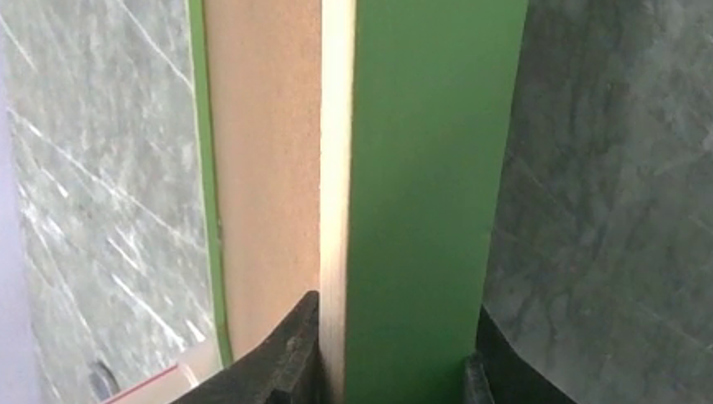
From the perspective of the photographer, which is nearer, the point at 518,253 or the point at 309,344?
the point at 309,344

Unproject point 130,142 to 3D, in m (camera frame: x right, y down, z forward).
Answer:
(-0.162, -0.043, 0.534)

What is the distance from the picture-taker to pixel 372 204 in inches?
3.69

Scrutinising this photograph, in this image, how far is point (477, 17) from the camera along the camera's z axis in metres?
0.087

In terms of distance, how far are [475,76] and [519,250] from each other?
0.233 meters

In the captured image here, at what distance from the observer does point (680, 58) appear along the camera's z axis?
233mm

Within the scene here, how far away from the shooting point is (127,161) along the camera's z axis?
55.1 cm

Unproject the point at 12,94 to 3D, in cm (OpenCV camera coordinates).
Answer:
(-29.9, -9.4, 65.6)

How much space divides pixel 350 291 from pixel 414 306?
0.40 inches

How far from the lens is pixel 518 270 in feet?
1.040

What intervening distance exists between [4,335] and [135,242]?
378mm

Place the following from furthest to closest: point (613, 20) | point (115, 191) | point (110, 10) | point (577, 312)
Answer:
point (115, 191) > point (110, 10) > point (577, 312) > point (613, 20)

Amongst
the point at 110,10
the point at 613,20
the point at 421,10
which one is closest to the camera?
the point at 421,10

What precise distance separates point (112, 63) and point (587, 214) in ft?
1.191

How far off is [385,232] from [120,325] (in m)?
0.633

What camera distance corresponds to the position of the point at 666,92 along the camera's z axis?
9.49 inches

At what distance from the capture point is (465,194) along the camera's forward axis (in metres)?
0.097

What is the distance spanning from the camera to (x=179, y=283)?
0.564 meters

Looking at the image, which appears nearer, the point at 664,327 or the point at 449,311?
the point at 449,311

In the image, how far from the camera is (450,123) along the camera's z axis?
92 millimetres

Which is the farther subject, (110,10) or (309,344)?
(110,10)

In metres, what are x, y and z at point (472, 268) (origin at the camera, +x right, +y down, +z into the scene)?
(0.017, 0.010, 0.103)
